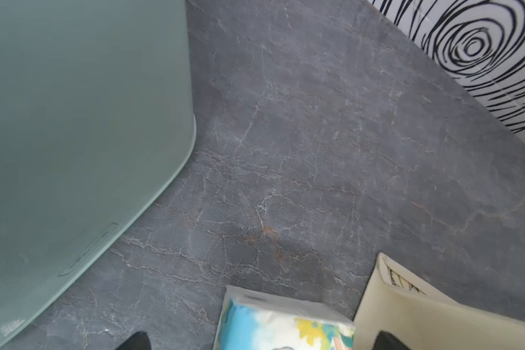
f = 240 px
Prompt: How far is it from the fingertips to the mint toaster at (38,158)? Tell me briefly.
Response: 0.095m.

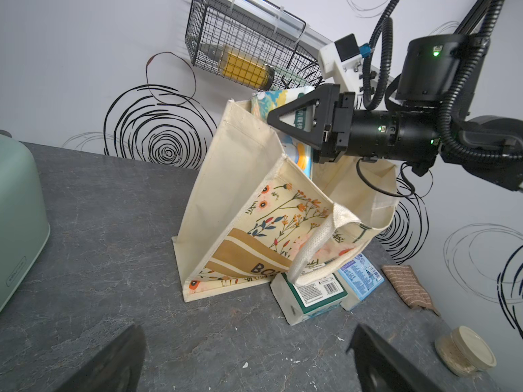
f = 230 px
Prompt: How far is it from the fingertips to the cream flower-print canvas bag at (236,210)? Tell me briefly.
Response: 0.220m.

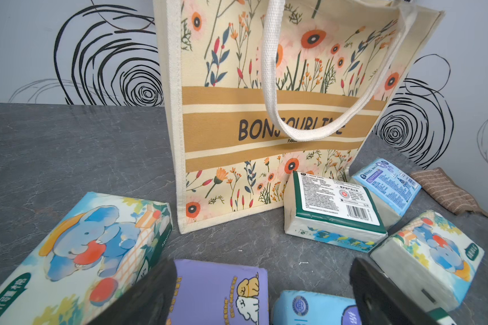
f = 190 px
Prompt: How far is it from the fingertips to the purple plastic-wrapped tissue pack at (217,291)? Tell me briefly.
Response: 0.108m.

